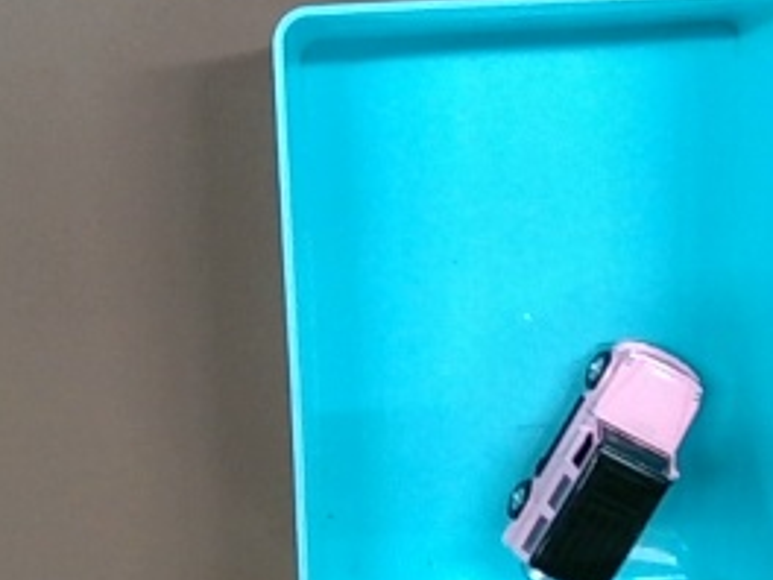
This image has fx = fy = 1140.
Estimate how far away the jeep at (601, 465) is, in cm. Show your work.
Actual size ≈ 5.7 cm
Edges: (557, 439), (660, 500)
Size in the image = √((660 - 557)² + (500 - 439)²) = 120 px
Depth = focal length · actual size / size in the image = 1140 · 5.7 / 120 = 54.1 cm
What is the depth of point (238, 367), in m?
0.59
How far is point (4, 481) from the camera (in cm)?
60.0
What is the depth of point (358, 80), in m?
0.57
